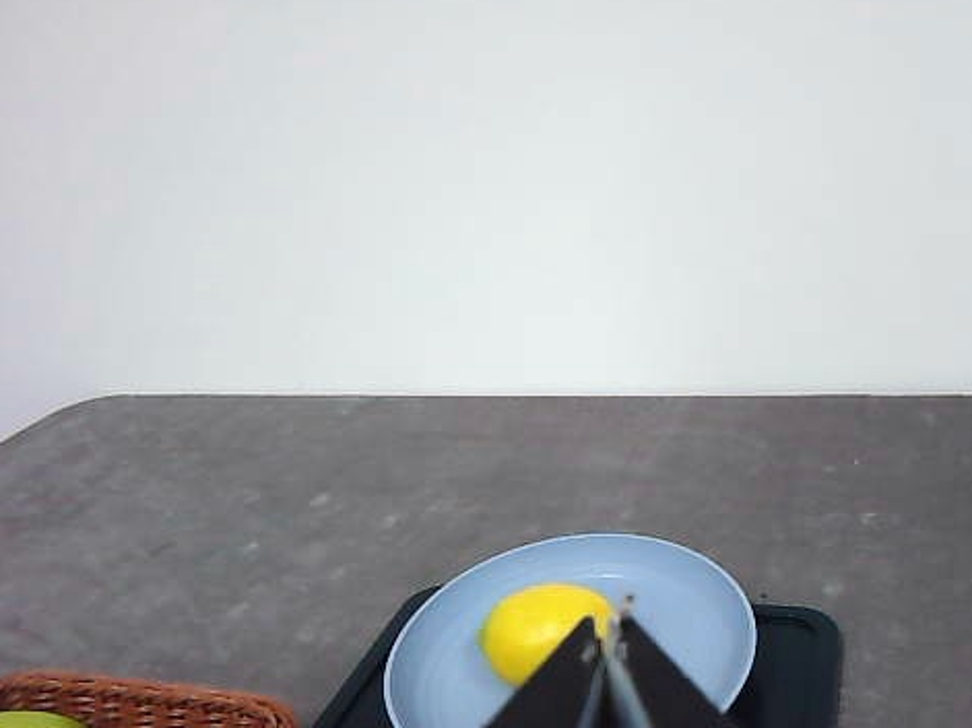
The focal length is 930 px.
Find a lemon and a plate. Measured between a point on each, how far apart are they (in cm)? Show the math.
Lemon: pixel (533, 619), depth: about 46.8 cm
Plate: pixel (440, 685), depth: about 50.3 cm
Gap across the image: about 6.7 cm
Depth gap = 50.3 - 46.8 = 3.5 cm
Distance = sqrt(gap across the image^2 + depth gap^2) = sqrt(6.7^2 + 3.5^2) = 7.6 cm
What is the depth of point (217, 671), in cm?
56.3
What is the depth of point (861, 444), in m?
0.70
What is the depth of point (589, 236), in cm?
78.6
